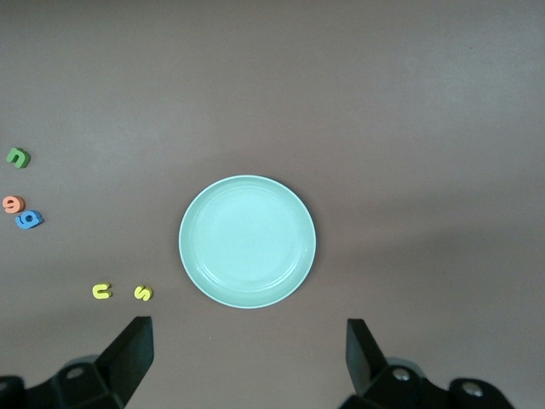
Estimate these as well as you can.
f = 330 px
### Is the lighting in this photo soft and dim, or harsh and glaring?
Soft and fairly dim

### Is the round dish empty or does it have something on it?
Empty

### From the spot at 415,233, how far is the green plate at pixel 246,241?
approx. 10.1 inches

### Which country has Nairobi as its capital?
Nairobi is the capital of Kenya.

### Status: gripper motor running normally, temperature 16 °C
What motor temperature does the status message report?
16 °C

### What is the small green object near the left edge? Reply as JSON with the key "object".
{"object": "letter n"}

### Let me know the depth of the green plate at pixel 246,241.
approx. 19.6 inches

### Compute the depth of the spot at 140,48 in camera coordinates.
approx. 18.2 inches

